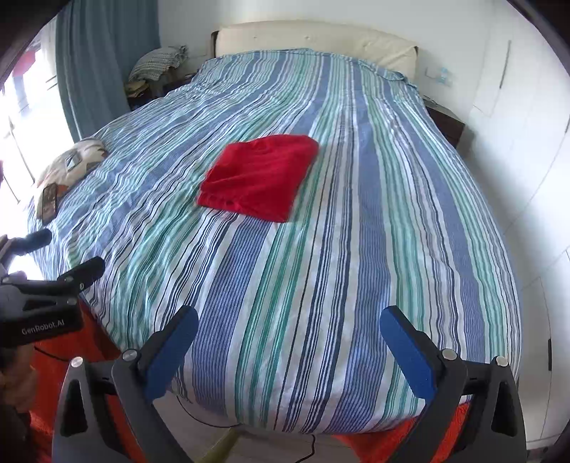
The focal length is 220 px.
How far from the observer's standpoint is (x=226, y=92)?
957 mm

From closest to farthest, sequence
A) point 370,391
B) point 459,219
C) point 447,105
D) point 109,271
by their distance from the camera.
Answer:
point 370,391
point 109,271
point 459,219
point 447,105

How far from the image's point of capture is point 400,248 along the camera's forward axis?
1.127 feet

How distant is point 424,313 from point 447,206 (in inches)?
11.09

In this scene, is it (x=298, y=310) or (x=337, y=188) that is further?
(x=337, y=188)

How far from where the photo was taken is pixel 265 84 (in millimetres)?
1028

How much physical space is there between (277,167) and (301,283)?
0.236m

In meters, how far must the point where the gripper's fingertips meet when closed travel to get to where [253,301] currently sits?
0.161

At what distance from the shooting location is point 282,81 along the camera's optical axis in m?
1.048

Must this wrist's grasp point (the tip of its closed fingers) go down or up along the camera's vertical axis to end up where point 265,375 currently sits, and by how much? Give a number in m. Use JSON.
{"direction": "down", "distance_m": 0.125}

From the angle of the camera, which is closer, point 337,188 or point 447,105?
point 337,188

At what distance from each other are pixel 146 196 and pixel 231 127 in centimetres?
36.0

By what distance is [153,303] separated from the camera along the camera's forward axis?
0.898 feet

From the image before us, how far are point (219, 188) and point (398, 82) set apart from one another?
4.917 ft

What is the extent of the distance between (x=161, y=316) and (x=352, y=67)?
159.4 cm

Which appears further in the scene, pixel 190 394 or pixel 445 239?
pixel 445 239

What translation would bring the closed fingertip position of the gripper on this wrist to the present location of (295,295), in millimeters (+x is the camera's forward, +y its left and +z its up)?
(155, -8, -29)

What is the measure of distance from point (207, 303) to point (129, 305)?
142mm

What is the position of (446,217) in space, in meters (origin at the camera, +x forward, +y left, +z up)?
(0.382, -0.338, 0.059)

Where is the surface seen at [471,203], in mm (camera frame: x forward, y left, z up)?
(407, -461, 106)

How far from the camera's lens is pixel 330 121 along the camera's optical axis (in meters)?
0.649

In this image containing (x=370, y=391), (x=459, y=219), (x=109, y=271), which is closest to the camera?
(x=370, y=391)

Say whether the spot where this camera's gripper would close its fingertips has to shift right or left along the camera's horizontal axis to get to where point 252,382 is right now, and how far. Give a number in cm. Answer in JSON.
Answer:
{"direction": "left", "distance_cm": 4.6}

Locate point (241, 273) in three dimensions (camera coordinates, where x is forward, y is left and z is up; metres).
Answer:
(0.301, 0.064, -0.039)

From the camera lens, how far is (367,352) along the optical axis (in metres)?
0.246

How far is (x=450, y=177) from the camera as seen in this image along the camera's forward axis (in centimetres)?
46.5

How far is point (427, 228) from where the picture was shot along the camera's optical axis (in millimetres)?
367
